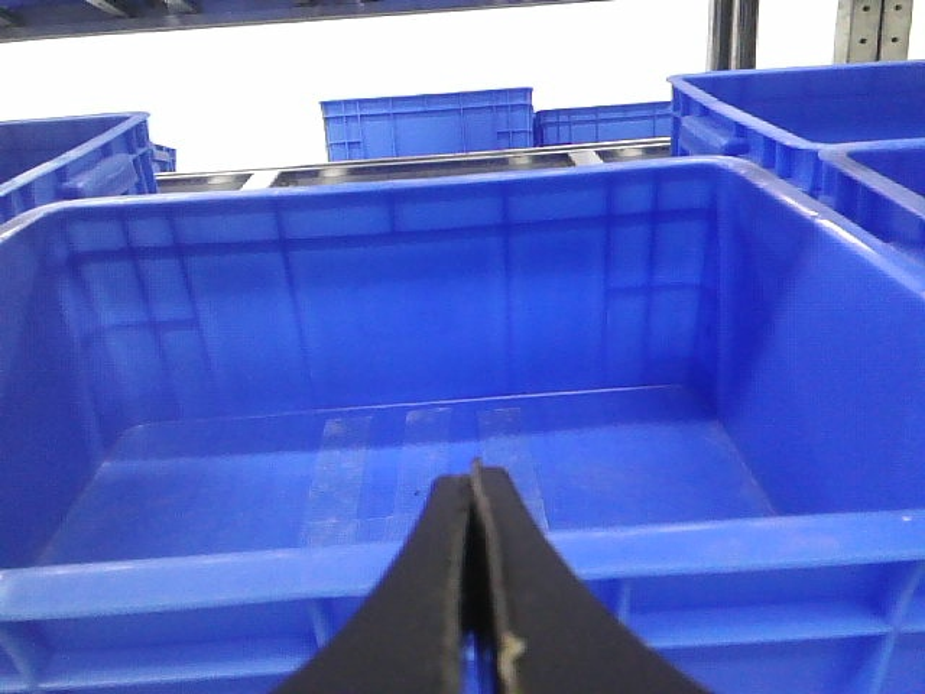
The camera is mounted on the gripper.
Operator: Is the gripper going to be short of the smooth-walled blue plastic crate seen at 246,376 even after moving 14cm in the direction it points? Return a boolean.
Robot: True
Operator: By how much, and which way, is the smooth-walled blue plastic crate seen at 246,376 off to the side of the gripper?
Robot: 14.4cm to the left.
